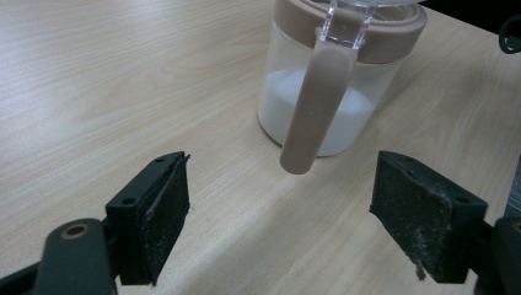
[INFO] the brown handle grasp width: 1.7 cm
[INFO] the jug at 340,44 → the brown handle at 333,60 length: 0.8 cm
